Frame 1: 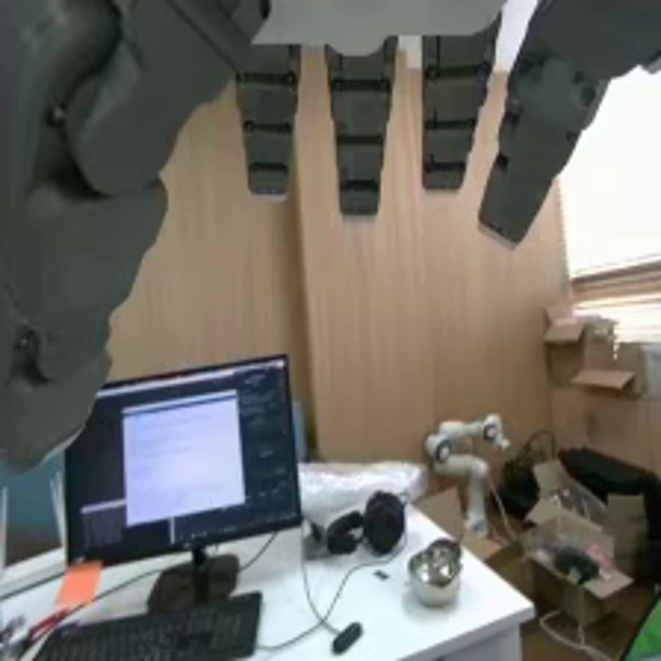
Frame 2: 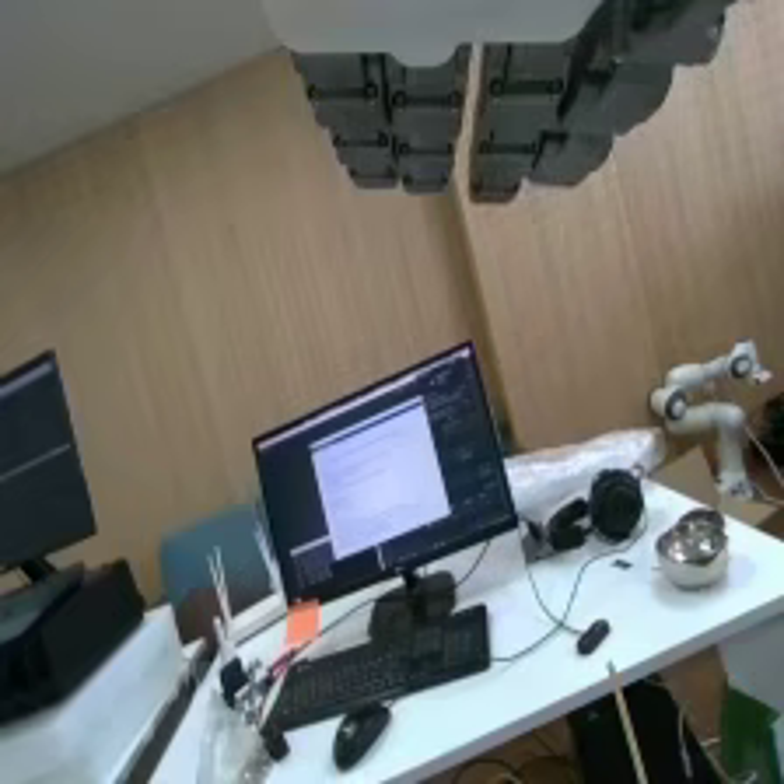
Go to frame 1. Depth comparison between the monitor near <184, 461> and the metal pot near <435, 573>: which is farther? The monitor
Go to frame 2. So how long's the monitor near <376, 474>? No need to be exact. 54 centimeters
